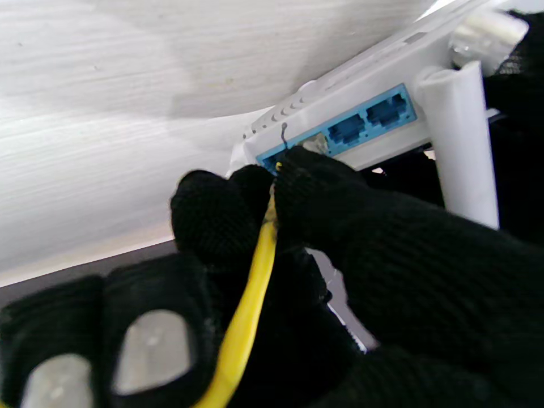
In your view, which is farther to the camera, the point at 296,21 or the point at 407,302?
the point at 296,21

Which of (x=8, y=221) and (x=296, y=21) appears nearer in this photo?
(x=296, y=21)

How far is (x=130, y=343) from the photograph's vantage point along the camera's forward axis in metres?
0.07

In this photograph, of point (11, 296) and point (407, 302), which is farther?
point (11, 296)

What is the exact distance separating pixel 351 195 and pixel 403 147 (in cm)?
4.8

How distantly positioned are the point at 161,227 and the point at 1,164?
0.23 metres

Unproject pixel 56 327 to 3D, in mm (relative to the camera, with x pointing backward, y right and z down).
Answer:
(-71, -50, 29)

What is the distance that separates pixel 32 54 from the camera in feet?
0.38

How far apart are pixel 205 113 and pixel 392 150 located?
0.12 meters

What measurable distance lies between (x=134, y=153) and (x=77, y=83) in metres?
0.07

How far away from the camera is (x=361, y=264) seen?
70 mm

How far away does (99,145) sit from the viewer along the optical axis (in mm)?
184

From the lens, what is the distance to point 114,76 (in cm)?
14.1

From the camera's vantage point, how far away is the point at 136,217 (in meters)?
0.33

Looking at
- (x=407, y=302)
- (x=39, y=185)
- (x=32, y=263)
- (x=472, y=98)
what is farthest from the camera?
(x=32, y=263)

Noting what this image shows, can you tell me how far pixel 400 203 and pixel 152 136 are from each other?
170mm

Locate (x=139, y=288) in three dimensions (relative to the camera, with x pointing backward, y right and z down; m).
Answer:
(-0.075, -0.032, 0.021)

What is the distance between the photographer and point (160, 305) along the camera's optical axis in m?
0.07

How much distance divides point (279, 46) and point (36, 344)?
0.17 meters

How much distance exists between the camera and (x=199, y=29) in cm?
13.7

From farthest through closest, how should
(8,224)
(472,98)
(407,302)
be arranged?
(8,224) → (472,98) → (407,302)

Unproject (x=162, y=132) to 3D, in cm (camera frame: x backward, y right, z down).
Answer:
(-20.0, -7.1, -4.6)

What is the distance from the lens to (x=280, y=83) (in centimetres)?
20.3
